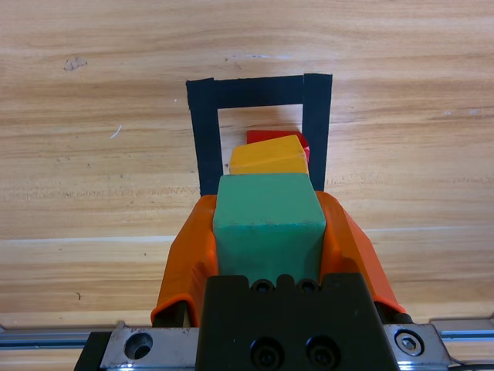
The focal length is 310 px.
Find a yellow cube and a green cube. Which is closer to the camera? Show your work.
Yellow cube: pixel (280, 154), depth: about 16.7 cm
Green cube: pixel (270, 220), depth: about 11.6 cm
Compare the depths: 11.6 < 16.7
Answer: green cube
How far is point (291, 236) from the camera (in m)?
0.12
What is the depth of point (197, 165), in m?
0.24
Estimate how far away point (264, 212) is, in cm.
12.0
